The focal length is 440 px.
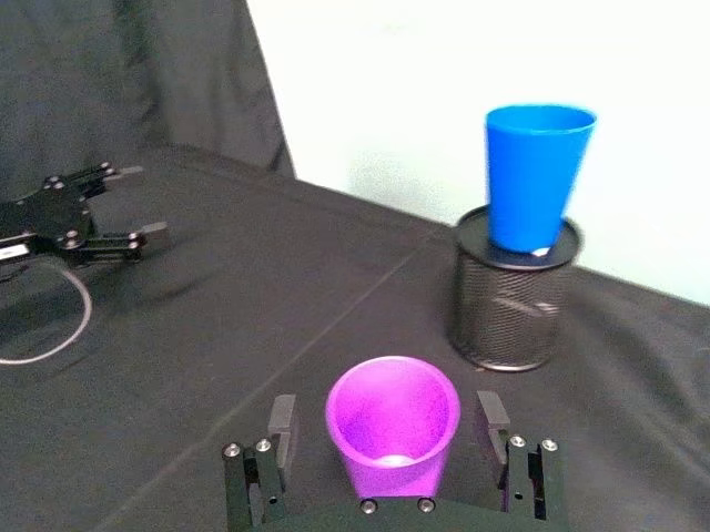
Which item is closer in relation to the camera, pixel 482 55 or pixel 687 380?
pixel 687 380

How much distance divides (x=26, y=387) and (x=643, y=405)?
1.538 feet

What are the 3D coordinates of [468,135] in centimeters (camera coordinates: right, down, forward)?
(19.3, -22.1, 73.6)

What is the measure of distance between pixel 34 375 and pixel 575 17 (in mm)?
709

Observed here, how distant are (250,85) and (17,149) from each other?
15.95 inches

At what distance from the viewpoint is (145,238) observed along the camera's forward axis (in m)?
0.357

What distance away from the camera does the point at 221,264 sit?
47.8 cm

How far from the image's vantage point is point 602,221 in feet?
2.148

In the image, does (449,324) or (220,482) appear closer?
(220,482)

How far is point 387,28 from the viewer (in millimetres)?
740

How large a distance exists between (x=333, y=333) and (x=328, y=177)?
72.6cm

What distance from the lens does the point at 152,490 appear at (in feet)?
0.902

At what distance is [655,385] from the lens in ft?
0.999

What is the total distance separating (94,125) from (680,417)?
0.867 metres

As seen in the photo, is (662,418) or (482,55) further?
(482,55)

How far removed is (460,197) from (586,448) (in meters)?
0.596

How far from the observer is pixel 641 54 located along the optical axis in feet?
1.715

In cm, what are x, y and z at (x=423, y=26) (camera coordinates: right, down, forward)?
(11.1, -38.6, 69.5)

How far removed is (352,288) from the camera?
1.395ft

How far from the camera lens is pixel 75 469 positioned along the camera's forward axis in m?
0.291

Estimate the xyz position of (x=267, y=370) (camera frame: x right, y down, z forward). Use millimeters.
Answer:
(-69, 83, 348)

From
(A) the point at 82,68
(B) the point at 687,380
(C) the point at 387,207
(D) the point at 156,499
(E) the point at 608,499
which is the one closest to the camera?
(E) the point at 608,499

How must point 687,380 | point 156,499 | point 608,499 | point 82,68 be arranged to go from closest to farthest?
point 608,499
point 156,499
point 687,380
point 82,68
